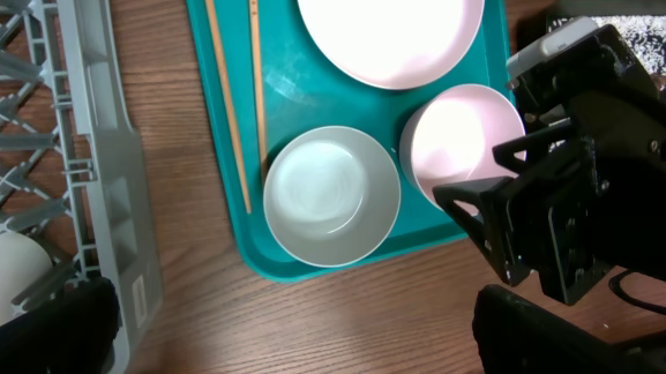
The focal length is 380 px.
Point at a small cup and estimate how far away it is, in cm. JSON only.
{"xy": [466, 121], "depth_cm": 37.9}
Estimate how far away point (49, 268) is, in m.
0.292
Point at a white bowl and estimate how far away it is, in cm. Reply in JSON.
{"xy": [331, 193], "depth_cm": 36.0}
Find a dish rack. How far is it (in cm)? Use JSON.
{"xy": [69, 72], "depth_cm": 22.2}
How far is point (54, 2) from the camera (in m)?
0.295
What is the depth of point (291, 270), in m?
0.353
